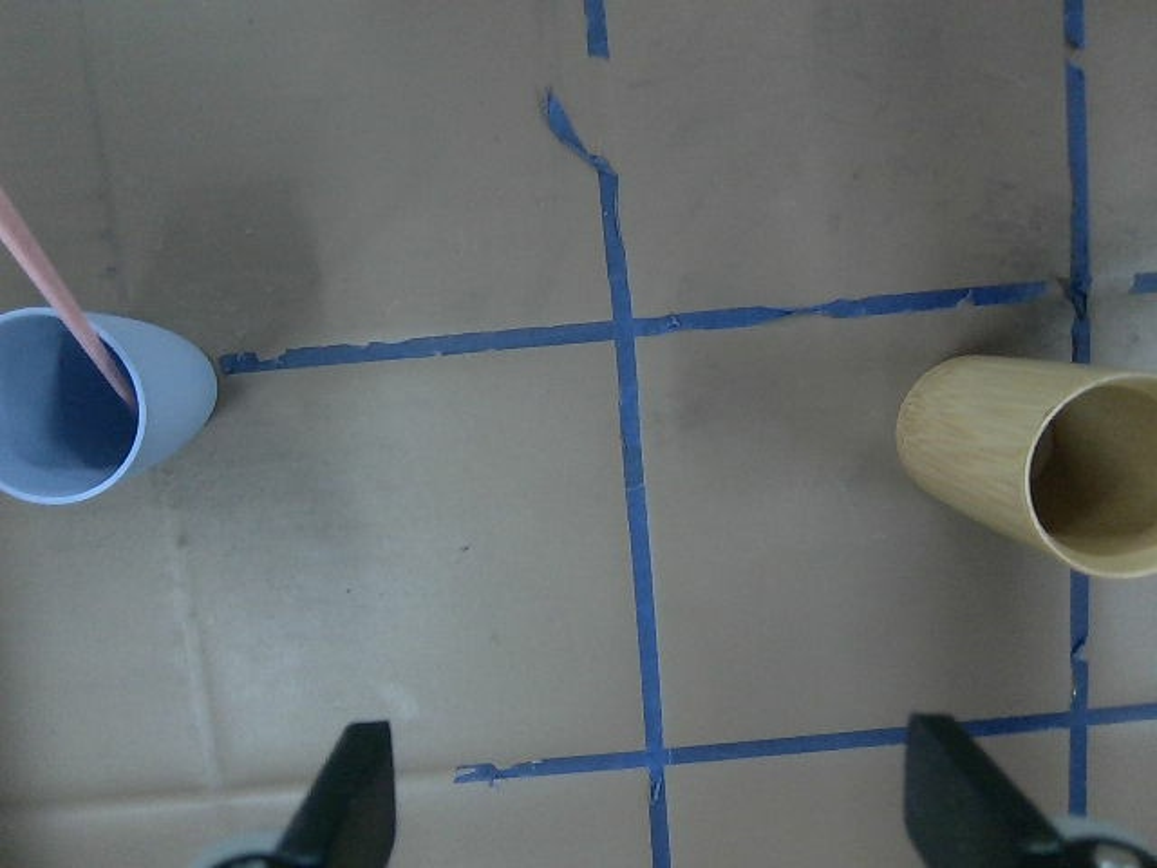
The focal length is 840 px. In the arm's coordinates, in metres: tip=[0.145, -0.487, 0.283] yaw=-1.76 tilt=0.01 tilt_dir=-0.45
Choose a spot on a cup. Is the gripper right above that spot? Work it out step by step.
Cup: at (80, 407)
Spot straight below the gripper: (605, 501)
Error right in the image ~ -0.250 m
Error up in the image ~ 0.056 m
Image right, in the arm's axes = (cos(yaw), sin(yaw)) = (cos(-1.76), sin(-1.76)) = (-0.188, -0.982)
Image up, in the arm's axes = (-sin(yaw), cos(yaw)) = (0.982, -0.188)
Move = error right * image right + error up * image up = -0.250 * (-0.188, -0.982) + 0.056 * (0.982, -0.188) = (0.102, 0.235) m
Target = tip + move = (0.145, -0.487) + (0.102, 0.235) = (0.247, -0.252) m
Length of the move = sqrt(0.102**2 + 0.235**2) = 0.256 m
Lined up (within 0.02 m)? 0.256 >= 0.02, so no
